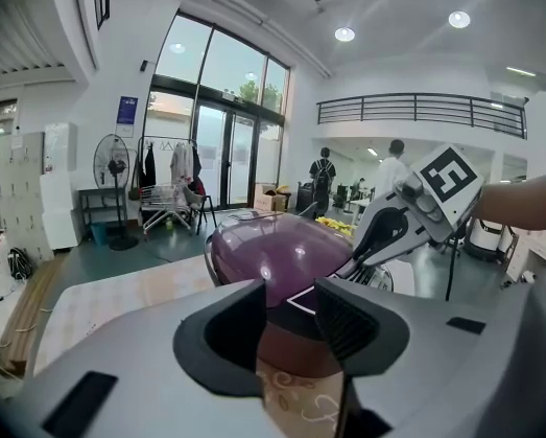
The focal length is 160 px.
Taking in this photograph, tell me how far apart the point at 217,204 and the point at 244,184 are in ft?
2.887

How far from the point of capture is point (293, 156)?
450.4 cm

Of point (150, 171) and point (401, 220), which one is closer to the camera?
point (401, 220)

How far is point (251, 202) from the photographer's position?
171.31 inches

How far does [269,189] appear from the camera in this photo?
4.165 meters

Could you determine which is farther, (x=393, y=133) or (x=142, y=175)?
(x=393, y=133)

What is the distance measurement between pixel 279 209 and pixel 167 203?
2.506 metres

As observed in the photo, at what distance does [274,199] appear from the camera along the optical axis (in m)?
3.794

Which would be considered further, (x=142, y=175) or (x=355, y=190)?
(x=355, y=190)

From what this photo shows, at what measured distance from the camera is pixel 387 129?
10.375 ft

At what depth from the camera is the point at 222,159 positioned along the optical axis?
3422 millimetres

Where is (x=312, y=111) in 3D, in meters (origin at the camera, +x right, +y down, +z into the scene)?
(1.271, -3.573, 4.423)

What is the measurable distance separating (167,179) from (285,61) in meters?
4.594

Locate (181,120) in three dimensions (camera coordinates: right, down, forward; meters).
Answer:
(-1.839, -1.857, 2.535)

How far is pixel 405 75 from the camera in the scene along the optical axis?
2.373 meters

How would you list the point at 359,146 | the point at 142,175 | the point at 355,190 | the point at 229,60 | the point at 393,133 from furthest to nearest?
the point at 355,190, the point at 359,146, the point at 393,133, the point at 229,60, the point at 142,175

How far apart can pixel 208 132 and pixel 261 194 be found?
6.331 ft

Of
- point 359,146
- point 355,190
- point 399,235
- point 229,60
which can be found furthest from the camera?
point 355,190

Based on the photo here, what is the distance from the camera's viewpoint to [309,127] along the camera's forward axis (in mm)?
4561

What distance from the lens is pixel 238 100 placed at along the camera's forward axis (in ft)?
10.086

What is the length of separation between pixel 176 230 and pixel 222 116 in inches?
101.52

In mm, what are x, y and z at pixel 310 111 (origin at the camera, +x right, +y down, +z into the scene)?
(1180, -3510, 4356)

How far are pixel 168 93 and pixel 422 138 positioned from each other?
5.733 meters
